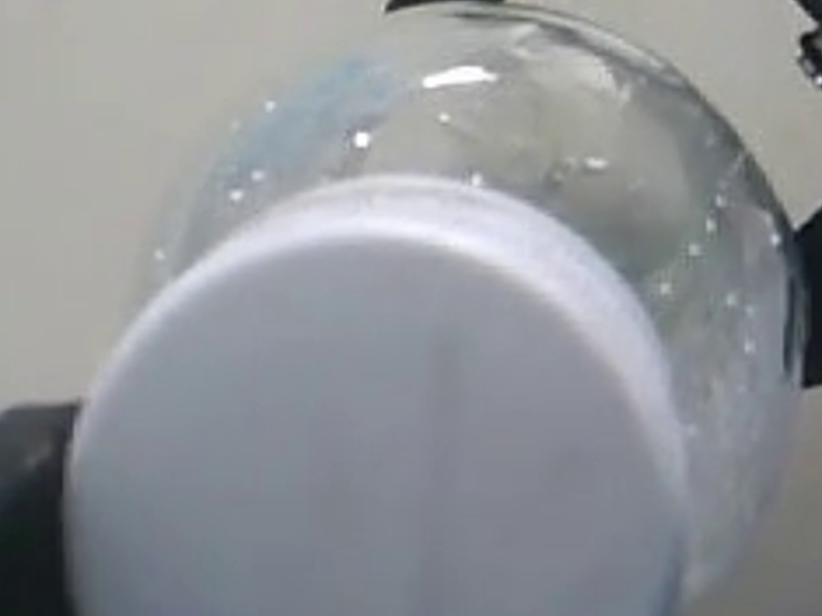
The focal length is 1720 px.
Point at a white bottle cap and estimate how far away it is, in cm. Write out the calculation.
Position in the image: (379, 481)
Endpoints: (68, 509), (687, 509)
Apparent span = 687 − 68 = 619 px
Actual span ≈ 3.6 cm
Distance = focal length × actual span / apparent span = 1720 × 3.6 / 619 = 10.0 cm
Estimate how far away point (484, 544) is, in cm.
10.0
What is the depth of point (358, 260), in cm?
10.1
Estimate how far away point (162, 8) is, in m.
0.384
